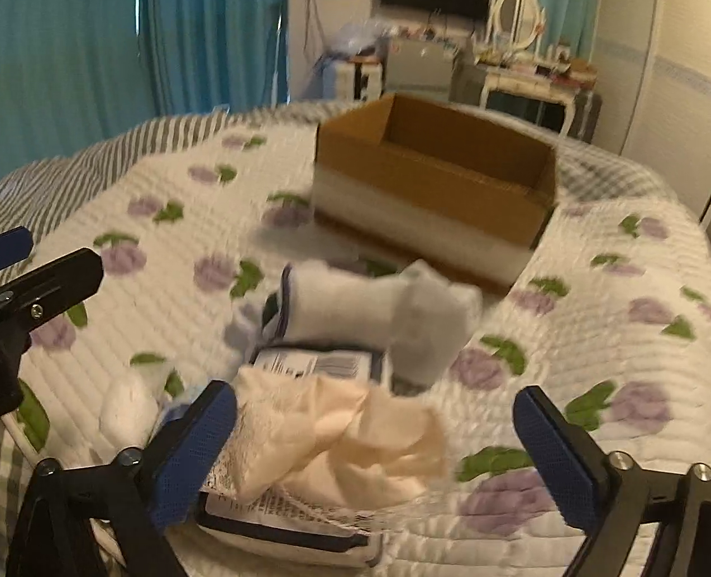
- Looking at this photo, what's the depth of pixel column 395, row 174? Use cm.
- 27.3 centimetres.
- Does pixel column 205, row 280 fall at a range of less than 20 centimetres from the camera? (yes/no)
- No.
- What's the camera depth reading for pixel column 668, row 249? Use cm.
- 28.6 centimetres.
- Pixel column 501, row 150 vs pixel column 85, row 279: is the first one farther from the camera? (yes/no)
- Yes.
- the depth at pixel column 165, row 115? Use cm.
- 179.1 centimetres.
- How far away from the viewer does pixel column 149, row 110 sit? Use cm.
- 168.1 centimetres.
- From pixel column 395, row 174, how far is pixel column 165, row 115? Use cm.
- 223.9 centimetres.
